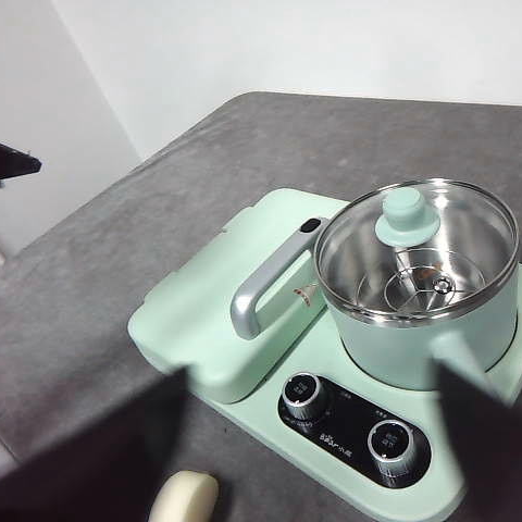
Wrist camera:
fingertip offset to the plain bun at column 184, row 498: 10.1 centimetres to the left, 24.9 centimetres down, 19.4 centimetres forward
fingertip-to-steamer at column 422, row 283 distance: 28.4 centimetres
